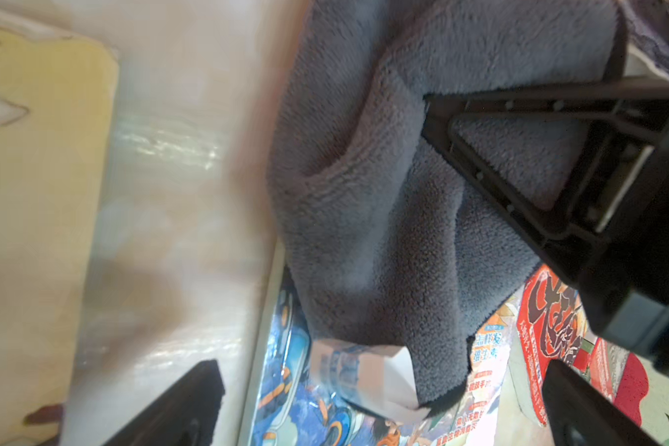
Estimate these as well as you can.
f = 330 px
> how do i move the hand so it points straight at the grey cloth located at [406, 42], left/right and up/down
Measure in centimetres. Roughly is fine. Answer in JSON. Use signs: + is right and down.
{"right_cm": 1, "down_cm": -8}
